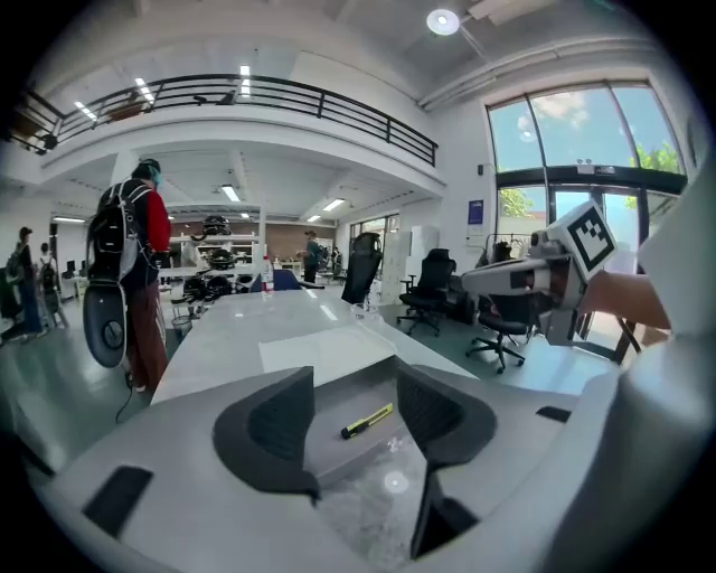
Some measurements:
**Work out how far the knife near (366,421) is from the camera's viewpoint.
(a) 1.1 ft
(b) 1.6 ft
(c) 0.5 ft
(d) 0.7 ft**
d

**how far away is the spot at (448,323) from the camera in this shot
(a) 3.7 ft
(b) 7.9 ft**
b

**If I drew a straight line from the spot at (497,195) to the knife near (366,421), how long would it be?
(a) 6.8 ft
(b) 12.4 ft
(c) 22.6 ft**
b

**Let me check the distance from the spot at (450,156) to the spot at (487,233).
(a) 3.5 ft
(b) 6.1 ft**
b

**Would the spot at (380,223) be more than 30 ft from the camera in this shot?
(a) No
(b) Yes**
a

